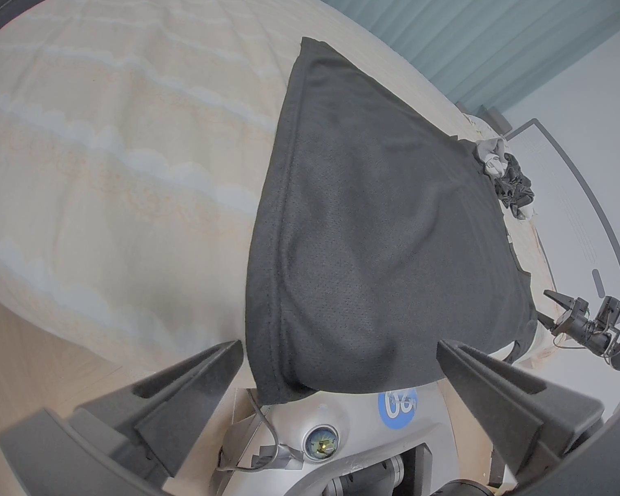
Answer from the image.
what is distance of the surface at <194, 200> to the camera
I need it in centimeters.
That's 10.3 centimeters.

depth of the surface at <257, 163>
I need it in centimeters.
Around 13.1 centimeters.

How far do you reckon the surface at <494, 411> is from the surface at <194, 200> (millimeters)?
Around 153 millimeters.

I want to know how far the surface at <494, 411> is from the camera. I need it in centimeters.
Roughly 4.2 centimeters.

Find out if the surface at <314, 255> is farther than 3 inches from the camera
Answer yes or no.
yes

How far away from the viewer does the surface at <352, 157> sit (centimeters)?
About 17.5 centimeters.

